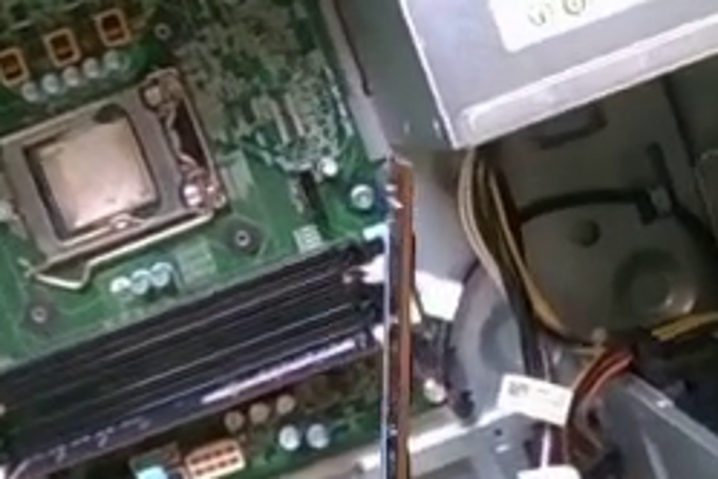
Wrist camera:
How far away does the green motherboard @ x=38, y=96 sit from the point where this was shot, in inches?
roughly 15.2 inches
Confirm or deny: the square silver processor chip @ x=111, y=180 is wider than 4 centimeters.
yes
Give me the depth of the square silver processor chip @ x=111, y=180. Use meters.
roughly 0.385 meters
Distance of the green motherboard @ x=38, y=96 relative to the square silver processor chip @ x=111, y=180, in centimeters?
roughly 3.7 centimeters
